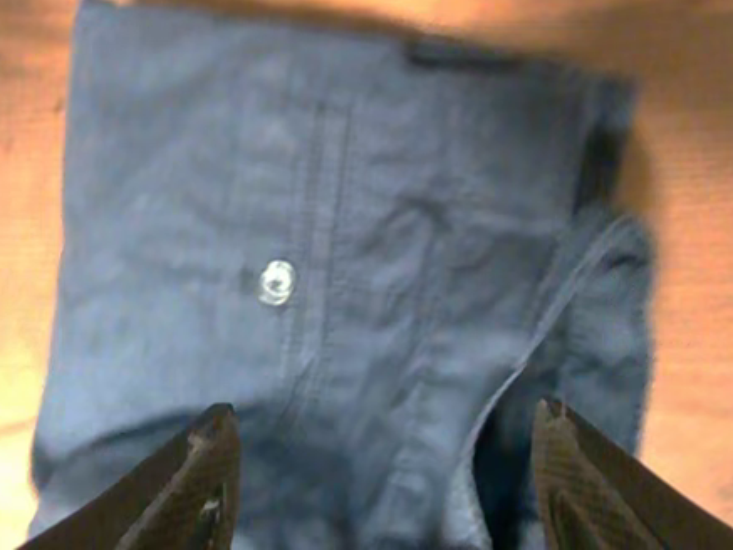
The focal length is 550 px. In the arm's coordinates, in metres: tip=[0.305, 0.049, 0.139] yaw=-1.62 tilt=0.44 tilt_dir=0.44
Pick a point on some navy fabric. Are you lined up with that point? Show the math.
Navy fabric: at (274, 141)
Where the gripper would land: (454, 314)
Gap right in the picture ≈ -0.080 m
Gap up in the picture ≈ 0.074 m
Picture right, in the arm's axes = (cos(yaw), sin(yaw)) = (cos(-1.62), sin(-1.62)) = (-0.049, -0.999)
Picture up, in the arm's axes = (-sin(yaw), cos(yaw)) = (0.999, -0.049)
Move = gap right * picture right + gap up * picture up = -0.080 * (-0.049, -0.999) + 0.074 * (0.999, -0.049) = (0.078, 0.076) m
Target = tip + move = (0.305, 0.049) + (0.078, 0.076) = (0.383, 0.125) m
Length of the move = sqrt(0.078^2 + 0.076^2) = 0.109 m
Lined up (within 0.02 m)? 0.109 >= 0.02, so no
